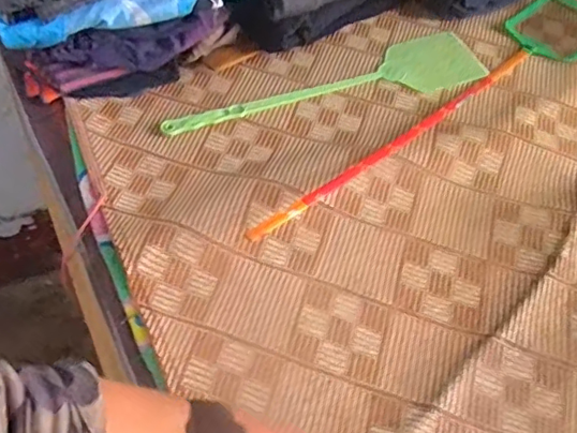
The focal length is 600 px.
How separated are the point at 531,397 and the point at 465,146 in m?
0.338

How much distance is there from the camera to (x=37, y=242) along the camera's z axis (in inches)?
54.16

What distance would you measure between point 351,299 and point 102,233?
30.6cm

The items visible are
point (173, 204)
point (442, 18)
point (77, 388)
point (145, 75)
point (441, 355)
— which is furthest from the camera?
point (442, 18)

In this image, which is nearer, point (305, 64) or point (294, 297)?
point (294, 297)

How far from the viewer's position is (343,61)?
93.5 centimetres

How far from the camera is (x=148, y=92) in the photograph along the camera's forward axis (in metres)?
0.880

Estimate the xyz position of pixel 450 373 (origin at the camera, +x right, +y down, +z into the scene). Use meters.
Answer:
(0.174, 0.168, 0.644)

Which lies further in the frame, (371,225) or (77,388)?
(371,225)

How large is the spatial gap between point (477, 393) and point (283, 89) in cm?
50.0

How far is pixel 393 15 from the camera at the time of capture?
3.258 feet

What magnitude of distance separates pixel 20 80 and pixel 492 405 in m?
0.785

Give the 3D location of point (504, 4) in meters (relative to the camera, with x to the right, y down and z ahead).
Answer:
(0.371, -0.363, 1.033)

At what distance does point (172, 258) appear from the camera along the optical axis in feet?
2.282

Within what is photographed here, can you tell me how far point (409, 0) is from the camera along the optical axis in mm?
1009

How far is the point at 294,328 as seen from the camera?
2.202ft

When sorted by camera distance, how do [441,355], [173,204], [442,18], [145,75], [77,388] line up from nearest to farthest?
[77,388] → [441,355] → [173,204] → [145,75] → [442,18]

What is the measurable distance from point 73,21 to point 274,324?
453 millimetres

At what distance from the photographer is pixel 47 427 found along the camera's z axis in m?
0.274

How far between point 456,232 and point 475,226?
0.026 metres

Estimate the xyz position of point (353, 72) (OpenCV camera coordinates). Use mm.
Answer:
(100, -222, 927)

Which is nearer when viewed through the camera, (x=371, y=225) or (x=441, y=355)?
(x=441, y=355)

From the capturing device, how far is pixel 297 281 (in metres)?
0.710
